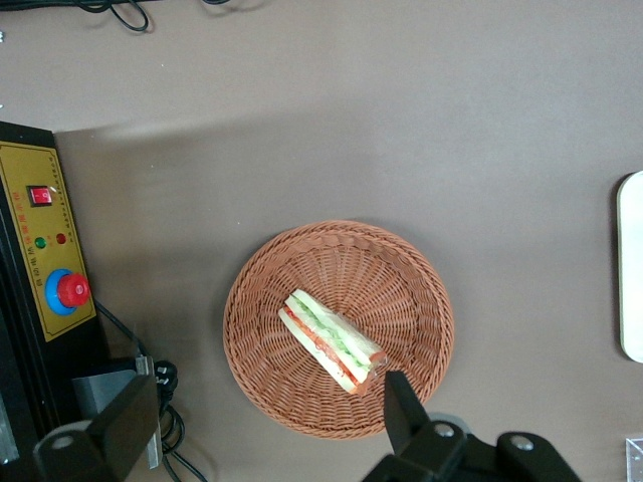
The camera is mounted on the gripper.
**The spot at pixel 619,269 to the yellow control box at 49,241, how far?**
My estimate is 74.7 centimetres.

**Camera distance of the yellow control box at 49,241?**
Around 48.1 centimetres.

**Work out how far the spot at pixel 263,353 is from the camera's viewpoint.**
Roughly 54.4 centimetres.

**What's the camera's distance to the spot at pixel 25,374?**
I'd say 43.4 centimetres.

